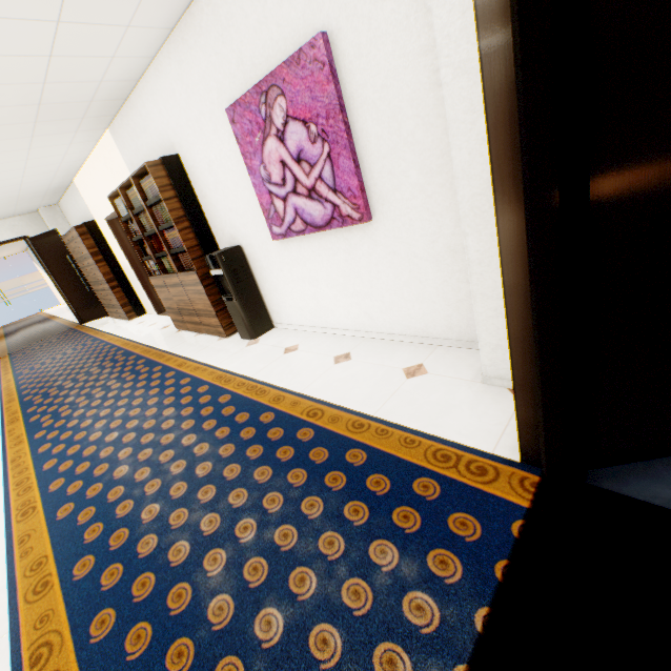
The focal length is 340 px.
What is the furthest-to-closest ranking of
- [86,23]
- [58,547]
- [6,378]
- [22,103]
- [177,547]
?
1. [6,378]
2. [22,103]
3. [86,23]
4. [58,547]
5. [177,547]

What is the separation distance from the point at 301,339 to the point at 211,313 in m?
1.47

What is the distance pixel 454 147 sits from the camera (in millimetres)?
1609

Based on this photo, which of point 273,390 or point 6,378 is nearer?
point 273,390

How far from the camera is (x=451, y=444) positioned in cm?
178

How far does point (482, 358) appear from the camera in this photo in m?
2.08

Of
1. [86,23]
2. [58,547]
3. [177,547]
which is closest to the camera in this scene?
[177,547]

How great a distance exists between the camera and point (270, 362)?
11.2 ft

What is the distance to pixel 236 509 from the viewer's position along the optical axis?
182 centimetres

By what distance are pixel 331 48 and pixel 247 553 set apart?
116 inches

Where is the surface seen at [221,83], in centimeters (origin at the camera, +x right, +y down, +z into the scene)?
(-99, -219, 293)

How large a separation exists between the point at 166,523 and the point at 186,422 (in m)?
1.04

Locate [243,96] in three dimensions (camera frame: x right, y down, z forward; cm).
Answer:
(-75, -196, 276)

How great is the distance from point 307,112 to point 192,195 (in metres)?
2.19

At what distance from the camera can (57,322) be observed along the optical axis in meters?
11.6

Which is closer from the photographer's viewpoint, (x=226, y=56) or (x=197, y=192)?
(x=226, y=56)

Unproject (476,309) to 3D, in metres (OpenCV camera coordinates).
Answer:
(0.82, -0.15, 1.94)

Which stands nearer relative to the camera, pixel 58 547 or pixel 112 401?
pixel 58 547

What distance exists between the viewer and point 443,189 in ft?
7.00

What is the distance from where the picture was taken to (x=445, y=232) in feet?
7.43

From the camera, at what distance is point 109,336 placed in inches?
272

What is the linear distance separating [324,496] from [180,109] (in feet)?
12.9

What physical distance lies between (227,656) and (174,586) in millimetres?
460
